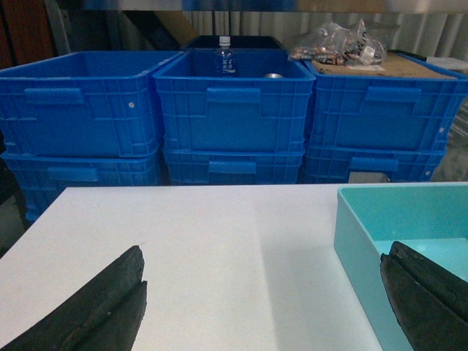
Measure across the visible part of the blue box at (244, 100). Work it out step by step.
Physical size ≈ 28.9 cm
Opposite edges: (160, 99), (307, 101)
Apparent size = √((307 − 160)² + (101 − 99)²) = 147 px
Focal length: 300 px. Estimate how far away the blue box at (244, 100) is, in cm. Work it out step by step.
Distance from the camera = focal length × physical size ÷ apparent size = 300 × 28.9 ÷ 147 = 59.0 cm
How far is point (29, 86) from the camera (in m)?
0.527
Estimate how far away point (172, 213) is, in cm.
53.4
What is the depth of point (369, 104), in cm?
61.7
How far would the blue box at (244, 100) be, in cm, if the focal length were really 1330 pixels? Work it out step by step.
Distance from the camera = focal length × physical size ÷ apparent size = 1330 × 28.9 ÷ 147 = 261.5 cm
